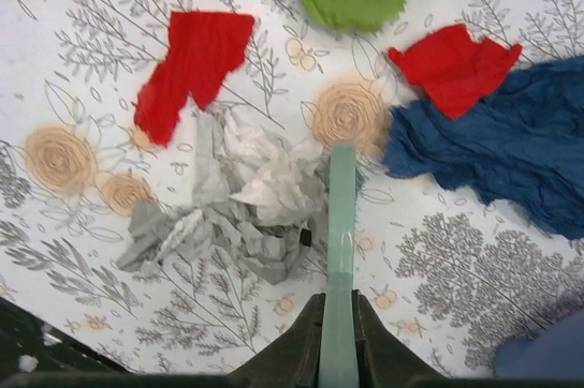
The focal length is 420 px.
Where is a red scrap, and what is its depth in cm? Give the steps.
Pixel: (458, 70)
Edges: (438, 30), (487, 94)
Size in pixels = √((487 - 438)² + (94 - 30)²) = 81 px
True size ≈ 4.4 cm
Distance = focal length · true size / size in pixels = 420 · 4.4 / 81 = 22.8 cm
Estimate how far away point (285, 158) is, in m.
0.24
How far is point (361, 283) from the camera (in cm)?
28.2
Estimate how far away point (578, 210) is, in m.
0.24
